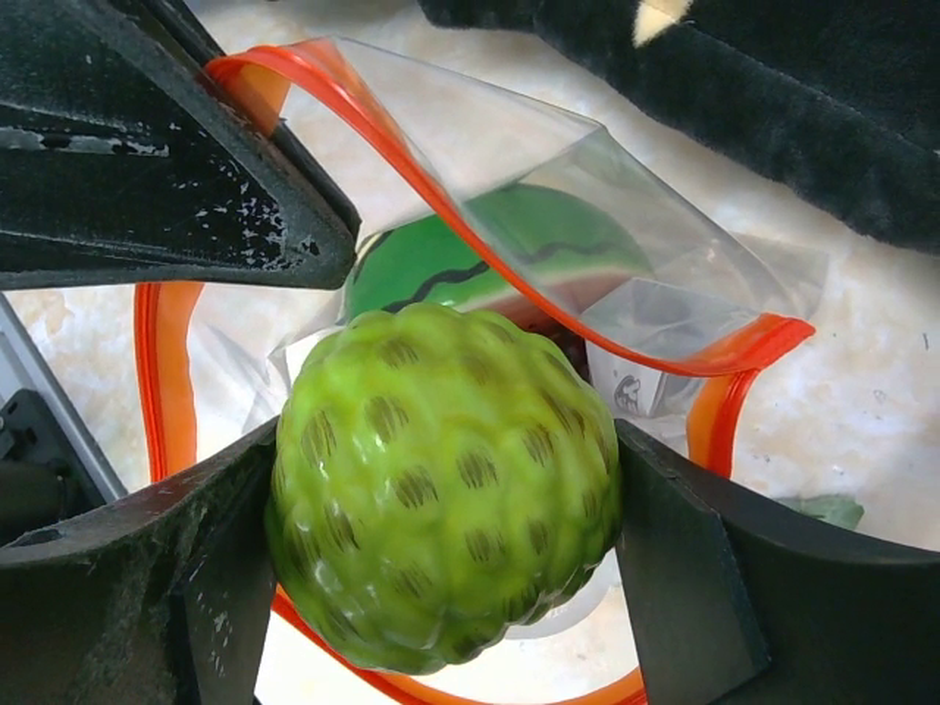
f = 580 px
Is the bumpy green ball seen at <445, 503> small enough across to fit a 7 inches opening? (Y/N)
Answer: Y
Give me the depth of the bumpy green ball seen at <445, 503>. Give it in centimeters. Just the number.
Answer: 9.4
